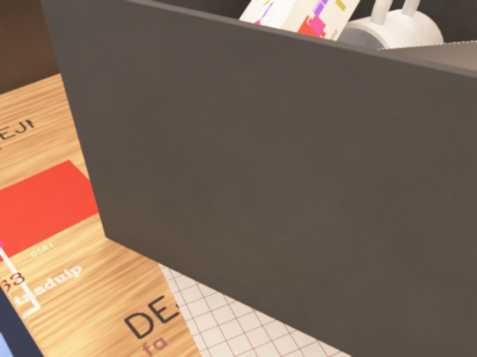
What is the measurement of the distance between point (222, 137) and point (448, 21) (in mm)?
261

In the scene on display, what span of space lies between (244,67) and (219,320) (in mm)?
200

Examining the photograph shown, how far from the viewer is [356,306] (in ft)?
1.11

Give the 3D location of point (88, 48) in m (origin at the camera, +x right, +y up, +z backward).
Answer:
(-0.093, 0.081, -0.342)

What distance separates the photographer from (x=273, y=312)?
39.4 cm

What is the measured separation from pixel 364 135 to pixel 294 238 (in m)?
0.10

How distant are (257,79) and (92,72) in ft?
0.41

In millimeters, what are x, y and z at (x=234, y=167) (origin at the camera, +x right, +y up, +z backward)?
(-2, 6, -330)

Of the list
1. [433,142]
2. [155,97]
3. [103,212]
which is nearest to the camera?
[433,142]

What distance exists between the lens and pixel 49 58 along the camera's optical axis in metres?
0.69

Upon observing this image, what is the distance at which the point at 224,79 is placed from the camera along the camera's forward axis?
0.29 m

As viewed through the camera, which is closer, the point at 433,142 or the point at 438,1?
the point at 433,142

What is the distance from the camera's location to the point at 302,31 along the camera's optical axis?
34.1 centimetres

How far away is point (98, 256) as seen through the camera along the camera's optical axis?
457 millimetres

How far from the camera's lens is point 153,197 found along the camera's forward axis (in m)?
0.40

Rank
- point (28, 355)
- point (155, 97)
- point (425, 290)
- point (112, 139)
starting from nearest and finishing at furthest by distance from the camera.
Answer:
point (425, 290) → point (155, 97) → point (112, 139) → point (28, 355)

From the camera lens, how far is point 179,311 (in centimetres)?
40.9

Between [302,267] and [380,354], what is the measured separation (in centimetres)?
7.6

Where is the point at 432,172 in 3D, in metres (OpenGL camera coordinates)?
(0.090, 0.003, -0.256)

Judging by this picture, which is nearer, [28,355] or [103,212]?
[103,212]

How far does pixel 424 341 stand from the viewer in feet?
1.06

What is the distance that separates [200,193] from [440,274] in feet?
0.51
